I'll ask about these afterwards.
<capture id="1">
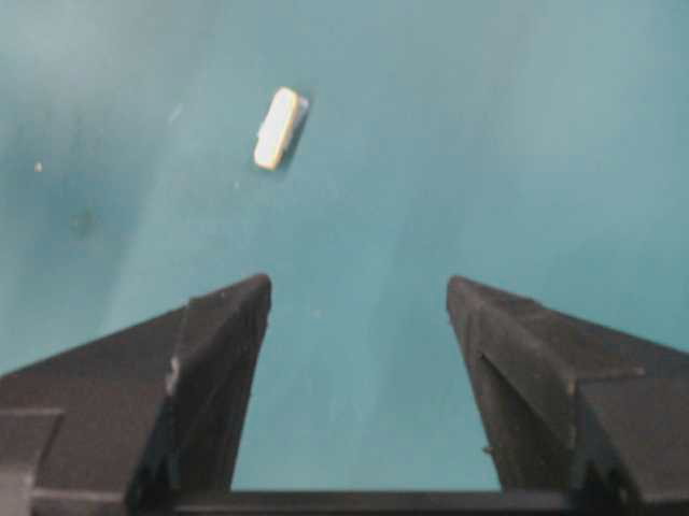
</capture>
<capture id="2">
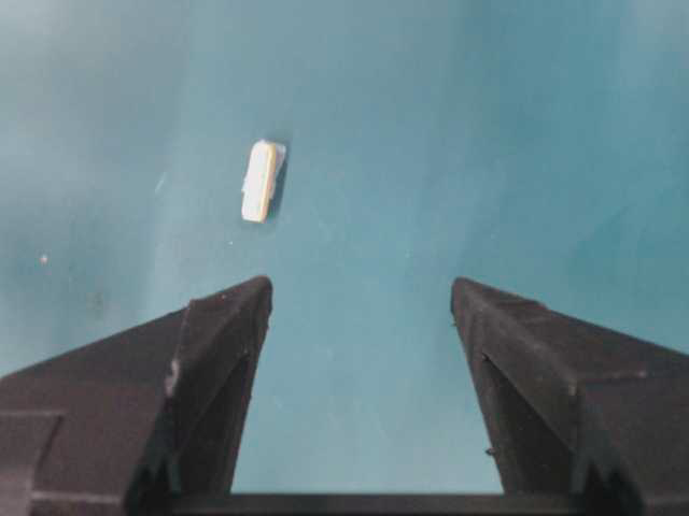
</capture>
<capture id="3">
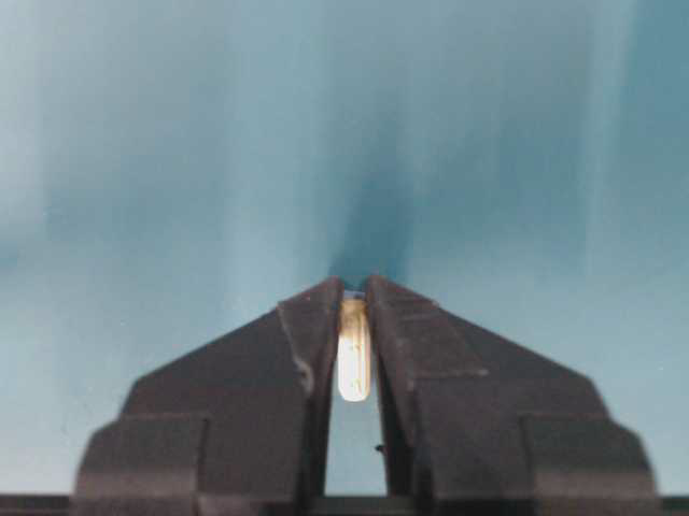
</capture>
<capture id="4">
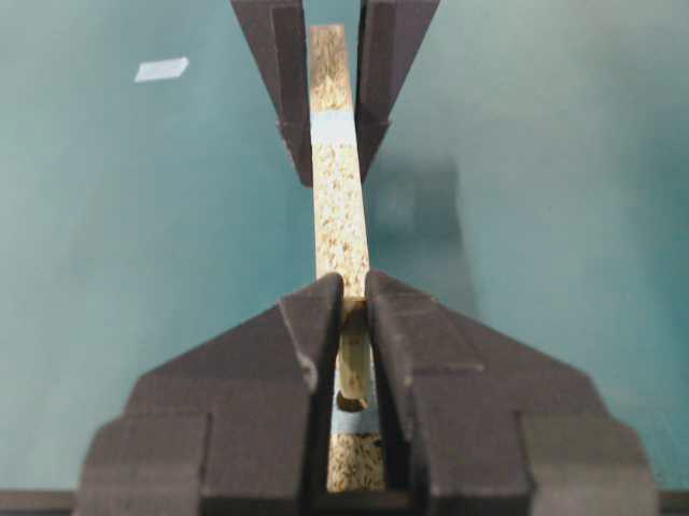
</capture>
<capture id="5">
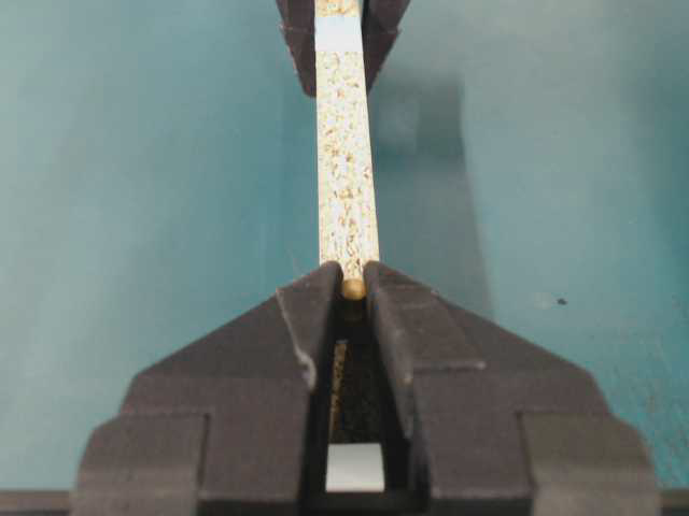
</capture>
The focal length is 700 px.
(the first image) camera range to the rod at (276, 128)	0.207 m
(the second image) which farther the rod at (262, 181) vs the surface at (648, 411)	the rod at (262, 181)
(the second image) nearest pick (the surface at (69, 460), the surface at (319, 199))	the surface at (69, 460)
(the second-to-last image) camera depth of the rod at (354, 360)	0.158 m
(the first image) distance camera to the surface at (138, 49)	0.209 m
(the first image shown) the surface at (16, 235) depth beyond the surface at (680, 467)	0.137 m
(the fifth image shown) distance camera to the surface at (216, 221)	0.201 m
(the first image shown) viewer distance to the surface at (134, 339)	0.098 m
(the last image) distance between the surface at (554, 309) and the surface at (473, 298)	0.021 m
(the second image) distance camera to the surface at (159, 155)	0.213 m
